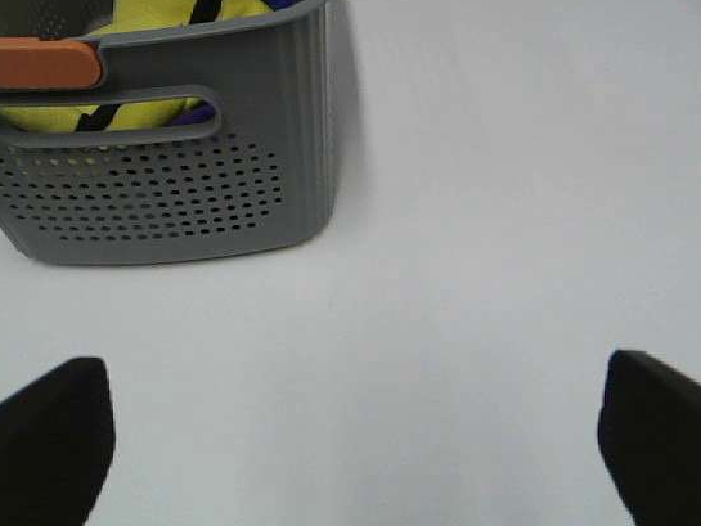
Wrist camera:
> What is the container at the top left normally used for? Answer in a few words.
Holding or carrying things
> Looking at this photo, would you say the orange bar at [25, 63] is nearer to the camera than the spot at pixel [319, 133]?
Yes
> how far is the orange bar at [25, 63] from the spot at pixel [176, 431] in real life
It comes to 0.207 meters.
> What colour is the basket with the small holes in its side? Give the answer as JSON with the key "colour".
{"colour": "grey"}
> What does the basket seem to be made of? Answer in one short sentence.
The basket seems to be made of plastic.
> The spot at pixel [184, 160] — depth?
The camera is 0.353 meters from the spot at pixel [184, 160].
